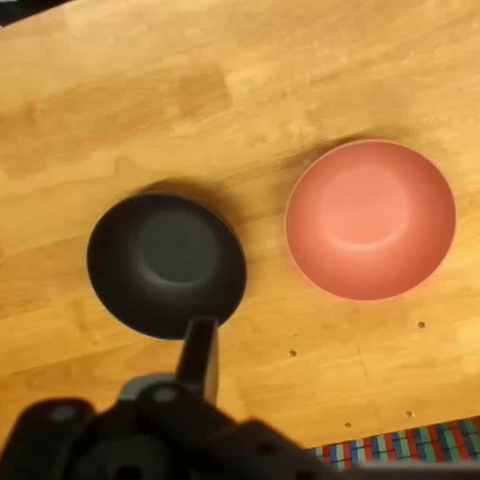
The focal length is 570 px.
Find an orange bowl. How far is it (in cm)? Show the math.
Pixel: (372, 209)
Edges: (310, 280), (429, 161)
Span in the image = √((429 − 310)² + (280 − 161)²) = 168 px
Actual span ≈ 16.9 cm
Depth = focal length × actual span ÷ span in the image = 570 × 16.9 ÷ 168 = 57.3 cm
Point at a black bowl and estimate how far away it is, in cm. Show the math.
Pixel: (166, 266)
Edges: (95, 290), (236, 238)
Span in the image = √((236 − 95)² + (290 − 238)²) = 150 px
Actual span ≈ 16.6 cm
Depth = focal length × actual span ÷ span in the image = 570 × 16.6 ÷ 150 = 63.1 cm
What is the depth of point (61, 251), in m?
0.67
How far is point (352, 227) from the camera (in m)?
0.63
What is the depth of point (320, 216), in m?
0.62
